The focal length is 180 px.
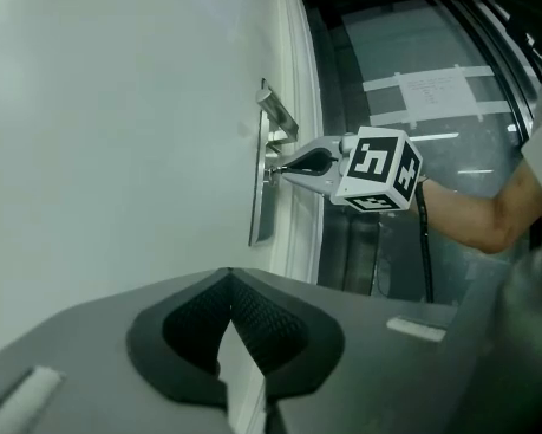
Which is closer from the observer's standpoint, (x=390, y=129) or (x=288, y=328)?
(x=288, y=328)

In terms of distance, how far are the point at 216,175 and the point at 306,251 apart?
278mm

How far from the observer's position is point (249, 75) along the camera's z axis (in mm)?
259

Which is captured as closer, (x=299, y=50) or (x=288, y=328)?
(x=288, y=328)

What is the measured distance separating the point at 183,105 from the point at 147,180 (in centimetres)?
9.8

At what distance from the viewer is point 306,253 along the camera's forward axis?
413 mm

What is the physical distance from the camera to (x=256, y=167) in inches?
11.83

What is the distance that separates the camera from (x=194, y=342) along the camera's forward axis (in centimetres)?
7.8

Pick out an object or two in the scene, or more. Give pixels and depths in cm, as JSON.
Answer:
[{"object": "key", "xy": [276, 172], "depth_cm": 33.3}]

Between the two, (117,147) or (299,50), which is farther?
(299,50)

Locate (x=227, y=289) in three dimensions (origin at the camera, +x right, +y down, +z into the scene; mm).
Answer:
(-24, 44, 103)

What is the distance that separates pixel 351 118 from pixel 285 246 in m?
0.650

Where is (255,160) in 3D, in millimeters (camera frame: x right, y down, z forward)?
(-25, -98, 296)

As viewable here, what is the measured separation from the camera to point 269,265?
14.48 inches

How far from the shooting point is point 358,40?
62.9cm

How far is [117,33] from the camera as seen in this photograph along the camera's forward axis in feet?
0.230

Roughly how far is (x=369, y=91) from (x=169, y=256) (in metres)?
0.926

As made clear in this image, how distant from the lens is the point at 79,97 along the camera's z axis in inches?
2.64
